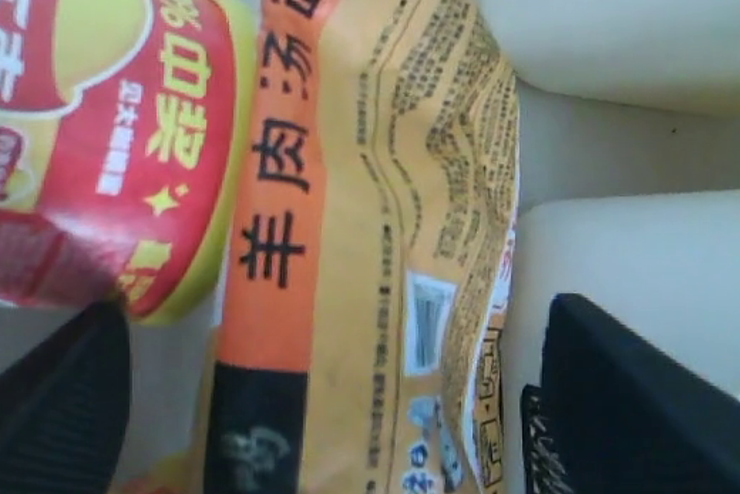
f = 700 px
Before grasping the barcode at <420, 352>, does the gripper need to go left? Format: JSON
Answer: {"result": false}
